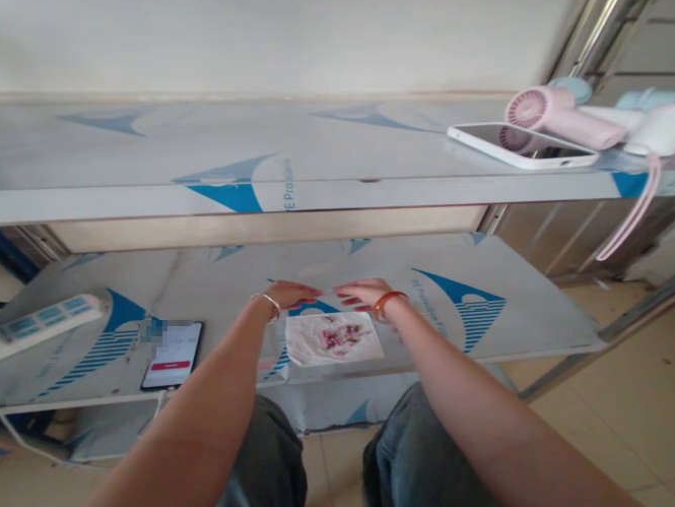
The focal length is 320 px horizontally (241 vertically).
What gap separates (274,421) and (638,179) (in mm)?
453

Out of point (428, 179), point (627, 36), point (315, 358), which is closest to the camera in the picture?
point (428, 179)

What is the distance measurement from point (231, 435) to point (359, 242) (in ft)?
2.337

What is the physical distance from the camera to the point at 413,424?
0.317m

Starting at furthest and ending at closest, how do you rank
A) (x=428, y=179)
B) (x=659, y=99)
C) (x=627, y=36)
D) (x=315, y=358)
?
(x=627, y=36) > (x=315, y=358) > (x=659, y=99) > (x=428, y=179)

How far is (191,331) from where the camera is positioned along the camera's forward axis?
0.612 metres

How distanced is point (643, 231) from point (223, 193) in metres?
1.733

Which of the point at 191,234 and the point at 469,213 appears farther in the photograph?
the point at 469,213

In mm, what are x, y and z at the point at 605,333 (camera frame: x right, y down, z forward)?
(503, 199, 608)

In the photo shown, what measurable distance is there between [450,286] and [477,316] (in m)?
0.110

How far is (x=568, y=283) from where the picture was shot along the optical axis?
55.67 inches

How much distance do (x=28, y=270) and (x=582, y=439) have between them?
1547 mm

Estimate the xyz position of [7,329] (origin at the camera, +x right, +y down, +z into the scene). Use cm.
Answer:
(-58.6, 17.9, 57.0)

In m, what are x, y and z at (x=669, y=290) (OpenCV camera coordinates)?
(0.517, 0.076, 0.507)

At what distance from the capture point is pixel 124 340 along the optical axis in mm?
596

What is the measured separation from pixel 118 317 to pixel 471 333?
0.699 m

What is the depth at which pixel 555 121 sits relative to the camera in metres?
0.354

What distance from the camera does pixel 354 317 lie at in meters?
0.659

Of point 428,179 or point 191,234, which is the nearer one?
point 428,179

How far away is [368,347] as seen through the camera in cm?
60.4

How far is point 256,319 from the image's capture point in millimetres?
393

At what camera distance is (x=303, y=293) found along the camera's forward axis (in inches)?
19.13
